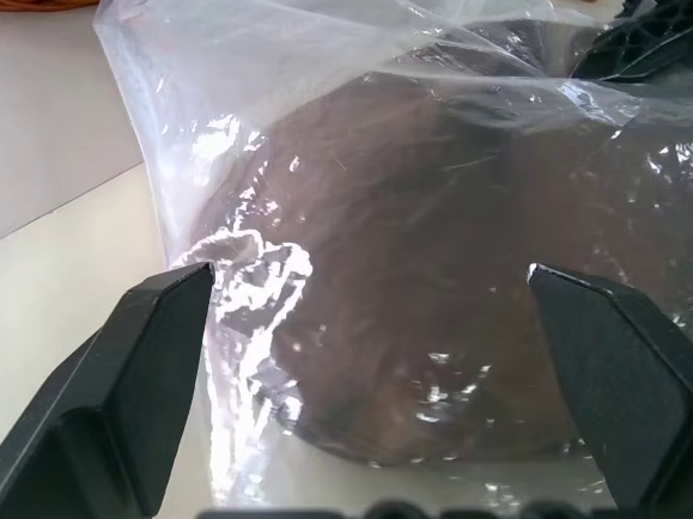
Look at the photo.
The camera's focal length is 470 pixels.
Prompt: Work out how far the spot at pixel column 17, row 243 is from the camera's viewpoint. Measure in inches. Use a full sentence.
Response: From the lens, the spot at pixel column 17, row 243 is about 7.8 in away.

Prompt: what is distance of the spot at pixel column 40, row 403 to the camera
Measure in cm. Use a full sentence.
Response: From the viewpoint of this photo, the spot at pixel column 40, row 403 is 6.0 cm away.

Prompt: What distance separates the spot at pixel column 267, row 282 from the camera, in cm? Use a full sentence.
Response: The spot at pixel column 267, row 282 is at a depth of 13.3 cm.

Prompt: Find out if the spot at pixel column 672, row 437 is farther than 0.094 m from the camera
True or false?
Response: False.

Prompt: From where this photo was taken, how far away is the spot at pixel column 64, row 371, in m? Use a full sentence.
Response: The distance from the camera to the spot at pixel column 64, row 371 is 0.064 m.

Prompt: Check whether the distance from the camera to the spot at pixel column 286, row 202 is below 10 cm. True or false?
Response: False.

